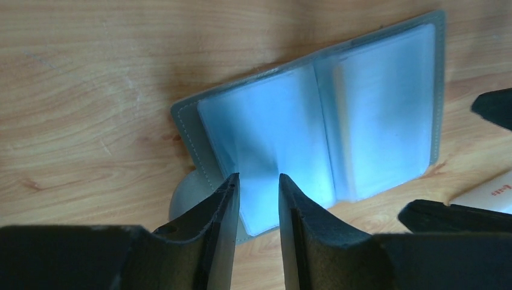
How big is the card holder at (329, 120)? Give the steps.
Actual size ≈ 16.1 cm
Edges: (203, 174), (443, 88)
Size in pixels = √((443 - 203)² + (174 - 88)²) = 255 px
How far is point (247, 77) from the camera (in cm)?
13.4
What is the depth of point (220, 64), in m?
0.129
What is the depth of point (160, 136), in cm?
13.7
